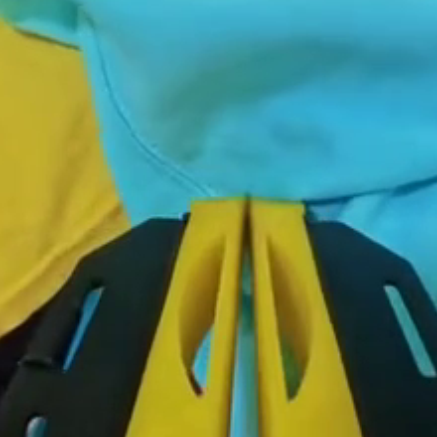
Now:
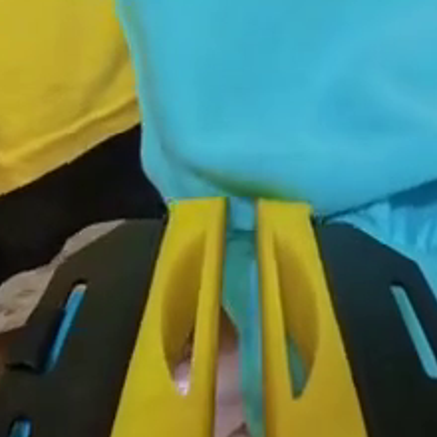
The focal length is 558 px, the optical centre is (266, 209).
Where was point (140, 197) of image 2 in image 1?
hidden
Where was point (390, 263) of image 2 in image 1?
on the gripper
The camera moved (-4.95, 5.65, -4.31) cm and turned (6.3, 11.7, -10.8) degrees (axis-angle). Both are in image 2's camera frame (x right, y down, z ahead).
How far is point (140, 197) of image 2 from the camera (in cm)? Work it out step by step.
In image 1: hidden, so can't triangulate
Depth: about 28.3 cm
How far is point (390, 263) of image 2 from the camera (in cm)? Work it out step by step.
In image 1: it moves with the camera, so can't triangulate
Depth: about 10.2 cm
